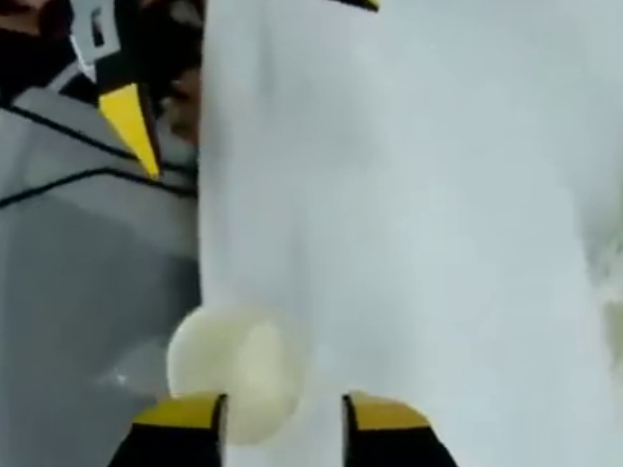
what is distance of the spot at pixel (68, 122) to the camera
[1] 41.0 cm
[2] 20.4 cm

2

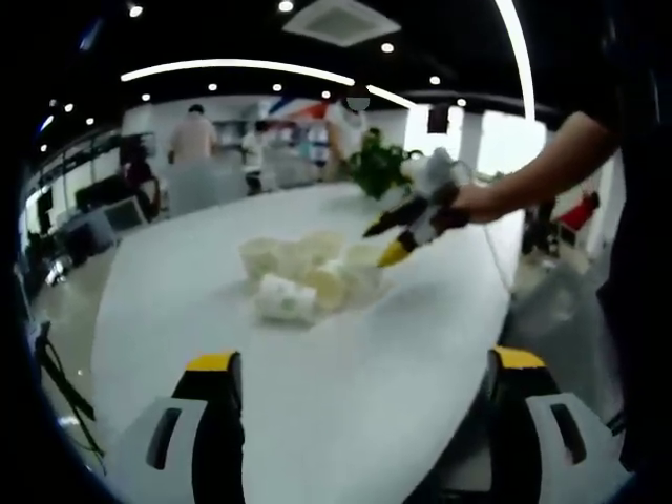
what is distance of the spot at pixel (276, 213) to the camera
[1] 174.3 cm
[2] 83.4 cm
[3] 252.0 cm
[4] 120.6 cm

2

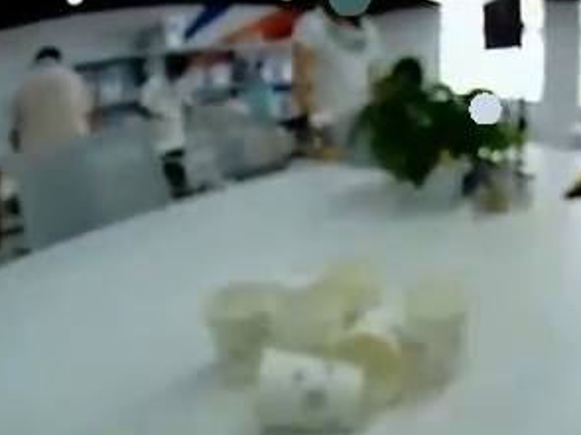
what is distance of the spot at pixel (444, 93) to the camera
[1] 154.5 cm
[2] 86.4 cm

2

